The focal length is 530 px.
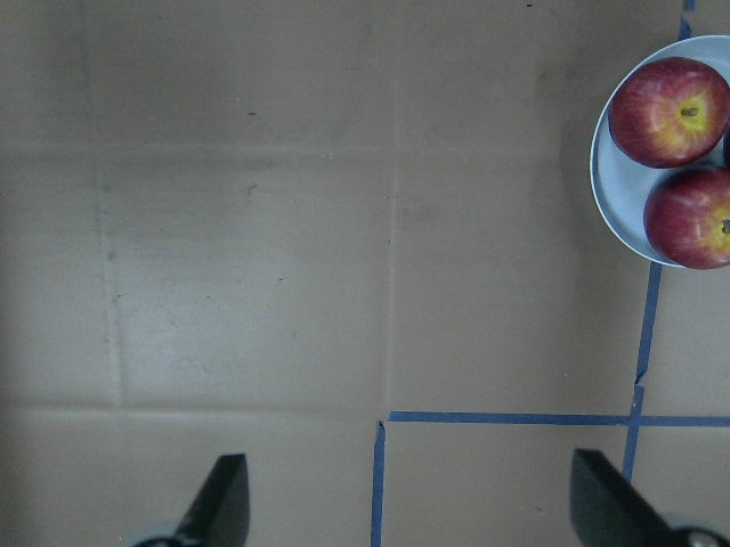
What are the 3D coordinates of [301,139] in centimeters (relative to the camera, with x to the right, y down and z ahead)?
(-5.9, -10.9, 44.1)

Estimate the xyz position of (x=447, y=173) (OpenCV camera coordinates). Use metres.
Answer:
(0.064, -0.081, 0.446)

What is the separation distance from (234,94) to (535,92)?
0.247 meters

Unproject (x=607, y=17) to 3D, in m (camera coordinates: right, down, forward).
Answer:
(0.189, -0.203, 0.421)

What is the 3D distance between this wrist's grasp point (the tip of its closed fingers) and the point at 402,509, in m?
0.391

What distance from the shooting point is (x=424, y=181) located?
44.7cm

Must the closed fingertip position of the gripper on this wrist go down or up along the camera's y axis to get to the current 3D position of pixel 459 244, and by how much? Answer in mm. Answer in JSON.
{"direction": "up", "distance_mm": 82}

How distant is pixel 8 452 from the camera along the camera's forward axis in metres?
0.498

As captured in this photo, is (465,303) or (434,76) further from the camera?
(465,303)

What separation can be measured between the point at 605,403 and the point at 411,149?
0.294 m

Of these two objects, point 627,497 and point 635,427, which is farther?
point 635,427

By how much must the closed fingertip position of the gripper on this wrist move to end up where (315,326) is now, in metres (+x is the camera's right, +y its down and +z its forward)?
(-0.062, -0.009, 0.313)

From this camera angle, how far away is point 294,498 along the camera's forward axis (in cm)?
50.7

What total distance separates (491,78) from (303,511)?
431mm

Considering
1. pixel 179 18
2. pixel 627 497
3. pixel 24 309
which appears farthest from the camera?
pixel 24 309

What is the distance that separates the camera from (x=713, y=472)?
1.652 ft

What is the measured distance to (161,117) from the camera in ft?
1.432

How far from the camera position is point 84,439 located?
1.624 ft

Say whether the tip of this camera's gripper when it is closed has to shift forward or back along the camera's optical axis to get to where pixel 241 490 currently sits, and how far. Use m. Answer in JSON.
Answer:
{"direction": "back", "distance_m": 0.021}

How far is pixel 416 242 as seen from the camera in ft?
1.502

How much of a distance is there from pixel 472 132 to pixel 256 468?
366mm

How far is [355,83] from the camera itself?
0.432m

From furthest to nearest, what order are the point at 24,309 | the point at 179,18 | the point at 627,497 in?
the point at 24,309
the point at 179,18
the point at 627,497

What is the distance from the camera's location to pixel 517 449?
0.497 metres

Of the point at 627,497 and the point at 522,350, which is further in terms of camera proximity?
the point at 522,350

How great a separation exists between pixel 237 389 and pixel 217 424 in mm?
41

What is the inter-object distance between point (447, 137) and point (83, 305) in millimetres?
351
